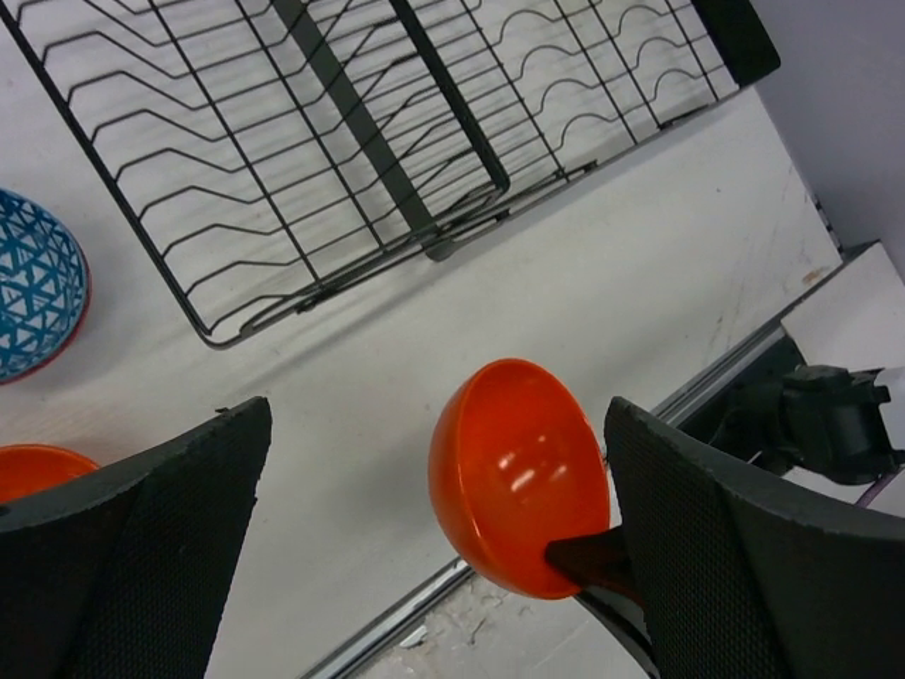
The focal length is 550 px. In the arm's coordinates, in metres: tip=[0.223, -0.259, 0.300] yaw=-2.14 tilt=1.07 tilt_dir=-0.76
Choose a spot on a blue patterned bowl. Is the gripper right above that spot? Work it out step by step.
Blue patterned bowl: pixel (45, 279)
Where the gripper would land: (320, 445)
Offset right in the picture ≈ -0.178 m
Offset up in the picture ≈ 0.101 m
Picture right, in the arm's axes = (cos(yaw), sin(yaw)) = (cos(-2.14), sin(-2.14)) = (-0.539, -0.842)
Picture up, in the arm's axes = (-sin(yaw), cos(yaw)) = (0.842, -0.539)
Move = offset right × picture right + offset up × picture up = -0.178 × (-0.539, -0.842) + 0.101 × (0.842, -0.539) = (0.181, 0.095) m
Target = tip + move = (0.223, -0.259) + (0.181, 0.095) = (0.404, -0.164) m
Length of the move = √(0.181² + 0.095²) = 0.204 m
Lined up (within 0.02 m)? 0.204 ≥ 0.02, so no
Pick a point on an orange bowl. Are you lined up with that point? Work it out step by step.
Orange bowl: pixel (516, 473)
Where the gripper would land: (320, 445)
Offset right in the picture ≈ 0.088 m
Offset up in the picture ≈ -0.016 m
Picture right, in the arm's axes = (cos(yaw), sin(yaw)) = (cos(-2.14), sin(-2.14)) = (-0.539, -0.842)
Picture up, in the arm's axes = (-sin(yaw), cos(yaw)) = (0.842, -0.539)
Move = offset right × picture right + offset up × picture up = 0.088 × (-0.539, -0.842) + (-0.016) × (0.842, -0.539) = (-0.061, -0.065) m
Target = tip + move = (0.223, -0.259) + (-0.061, -0.065) = (0.162, -0.324) m
Length of the move = √((-0.061)² + (-0.065)²) = 0.089 m
Lined up (within 0.02 m)? 0.089 ≥ 0.02, so no
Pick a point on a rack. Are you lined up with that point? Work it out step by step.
Rack: pixel (284, 147)
Where the gripper would land: (320, 445)
Offset right in the picture ≈ -0.040 m
Offset up in the picture ≈ 0.229 m
Picture right, in the arm's axes = (cos(yaw), sin(yaw)) = (cos(-2.14), sin(-2.14)) = (-0.539, -0.842)
Picture up, in the arm's axes = (-sin(yaw), cos(yaw)) = (0.842, -0.539)
Move = offset right × picture right + offset up × picture up = -0.040 × (-0.539, -0.842) + 0.229 × (0.842, -0.539) = (0.214, -0.090) m
Target = tip + move = (0.223, -0.259) + (0.214, -0.090) = (0.437, -0.349) m
Length of the move = √(0.214² + (-0.090)²) = 0.232 m
Lined up (within 0.02 m)? 0.232 ≥ 0.02, so no
